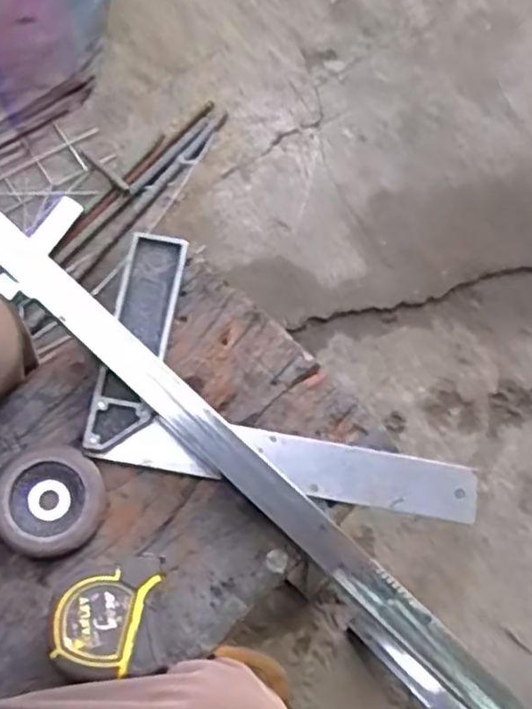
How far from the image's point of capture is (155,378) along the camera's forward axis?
512mm

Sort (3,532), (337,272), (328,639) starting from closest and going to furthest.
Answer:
(3,532) < (328,639) < (337,272)

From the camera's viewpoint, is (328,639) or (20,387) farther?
(328,639)

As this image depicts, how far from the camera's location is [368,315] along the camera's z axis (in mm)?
1034

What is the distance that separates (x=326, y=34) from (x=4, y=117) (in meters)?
0.540

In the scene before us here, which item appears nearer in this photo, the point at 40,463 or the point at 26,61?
the point at 40,463

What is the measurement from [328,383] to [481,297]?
58.0cm

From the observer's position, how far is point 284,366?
559mm

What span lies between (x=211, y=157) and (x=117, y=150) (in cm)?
14.7

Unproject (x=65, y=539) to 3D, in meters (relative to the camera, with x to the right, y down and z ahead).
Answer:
(-0.144, 0.133, 0.485)

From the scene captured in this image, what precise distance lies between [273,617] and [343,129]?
75.6 cm

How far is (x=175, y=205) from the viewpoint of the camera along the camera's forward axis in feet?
3.503

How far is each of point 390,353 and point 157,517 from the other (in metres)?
0.583

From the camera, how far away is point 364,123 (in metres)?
1.153

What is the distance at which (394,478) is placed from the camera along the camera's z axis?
0.529m

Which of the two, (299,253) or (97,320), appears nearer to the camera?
(97,320)

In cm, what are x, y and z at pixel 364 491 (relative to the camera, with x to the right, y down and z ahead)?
(7.4, 10.4, 52.4)

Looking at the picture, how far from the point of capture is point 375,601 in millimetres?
482

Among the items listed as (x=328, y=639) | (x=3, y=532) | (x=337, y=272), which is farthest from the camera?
(x=337, y=272)

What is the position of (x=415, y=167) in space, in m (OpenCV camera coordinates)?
(0.231, -0.286, 1.125)

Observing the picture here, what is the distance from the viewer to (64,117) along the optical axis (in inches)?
44.15

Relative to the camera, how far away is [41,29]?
1.054 m

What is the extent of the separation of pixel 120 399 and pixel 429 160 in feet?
2.554
